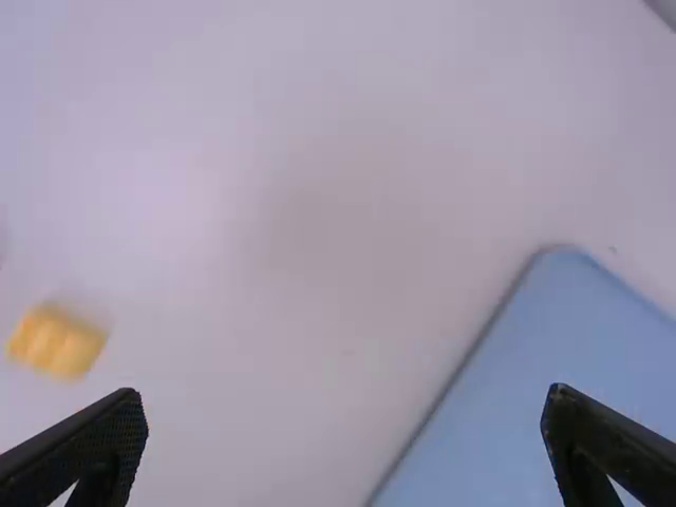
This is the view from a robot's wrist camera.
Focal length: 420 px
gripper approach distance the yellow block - 14.6 centimetres.
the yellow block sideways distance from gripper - Left: 18.5 centimetres.
